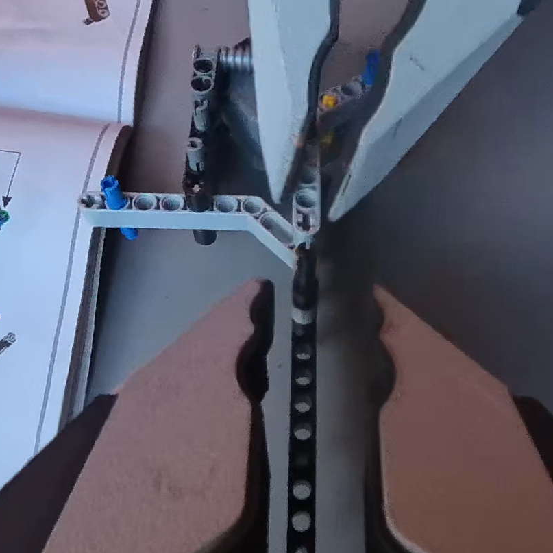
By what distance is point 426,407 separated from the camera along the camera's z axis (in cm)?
8.8

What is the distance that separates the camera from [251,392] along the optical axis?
10.5cm

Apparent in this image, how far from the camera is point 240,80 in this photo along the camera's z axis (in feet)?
0.63

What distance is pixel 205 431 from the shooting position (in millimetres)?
86

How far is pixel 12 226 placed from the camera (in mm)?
184

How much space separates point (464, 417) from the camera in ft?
0.28

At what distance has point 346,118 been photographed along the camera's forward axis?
17.5 centimetres

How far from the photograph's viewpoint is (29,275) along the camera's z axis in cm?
18.0
